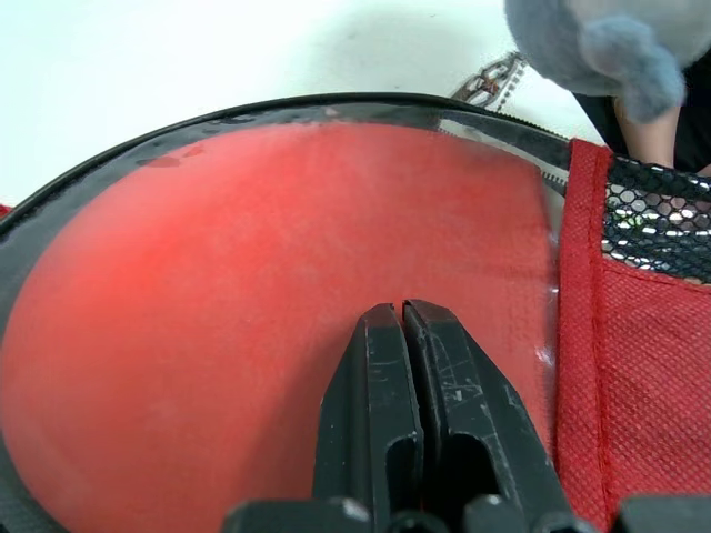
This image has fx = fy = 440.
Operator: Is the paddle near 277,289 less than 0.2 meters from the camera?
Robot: yes
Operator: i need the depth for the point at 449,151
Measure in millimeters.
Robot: 151
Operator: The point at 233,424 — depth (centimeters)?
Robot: 9.5
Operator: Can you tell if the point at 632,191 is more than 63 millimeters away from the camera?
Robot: yes
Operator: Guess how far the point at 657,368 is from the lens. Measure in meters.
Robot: 0.102
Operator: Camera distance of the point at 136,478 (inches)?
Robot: 3.5
